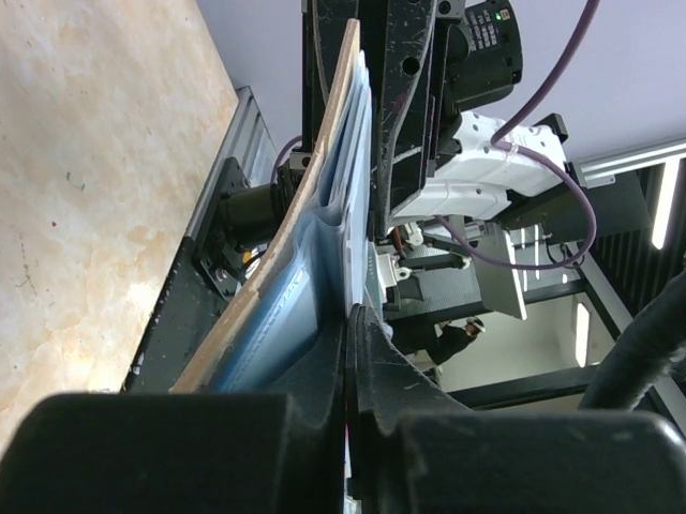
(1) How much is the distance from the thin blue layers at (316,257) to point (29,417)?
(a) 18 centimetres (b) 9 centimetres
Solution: (b) 9 centimetres
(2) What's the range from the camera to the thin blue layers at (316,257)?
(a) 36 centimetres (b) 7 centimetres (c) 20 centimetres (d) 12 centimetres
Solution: (d) 12 centimetres
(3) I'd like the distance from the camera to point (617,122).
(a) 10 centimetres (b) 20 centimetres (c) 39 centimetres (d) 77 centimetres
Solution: (d) 77 centimetres
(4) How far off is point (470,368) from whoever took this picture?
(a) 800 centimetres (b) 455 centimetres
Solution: (b) 455 centimetres
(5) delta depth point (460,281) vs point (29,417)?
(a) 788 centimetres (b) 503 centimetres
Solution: (b) 503 centimetres
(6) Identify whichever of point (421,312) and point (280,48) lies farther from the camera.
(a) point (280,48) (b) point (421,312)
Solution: (b) point (421,312)
